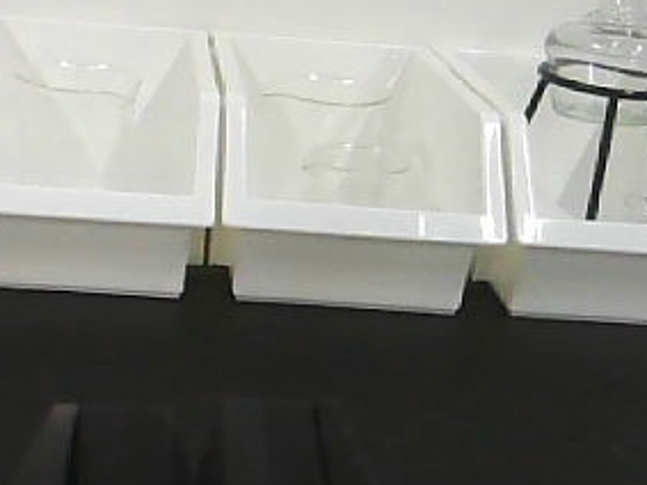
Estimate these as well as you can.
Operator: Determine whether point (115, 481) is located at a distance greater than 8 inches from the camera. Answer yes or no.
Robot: no
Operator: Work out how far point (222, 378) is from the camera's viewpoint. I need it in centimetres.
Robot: 54.1 centimetres
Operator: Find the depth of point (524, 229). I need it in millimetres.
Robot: 616 millimetres
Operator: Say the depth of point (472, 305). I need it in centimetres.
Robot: 66.2 centimetres
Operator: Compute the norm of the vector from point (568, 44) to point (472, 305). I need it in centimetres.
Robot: 16.0 centimetres
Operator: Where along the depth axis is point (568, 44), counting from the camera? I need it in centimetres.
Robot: 66.9 centimetres
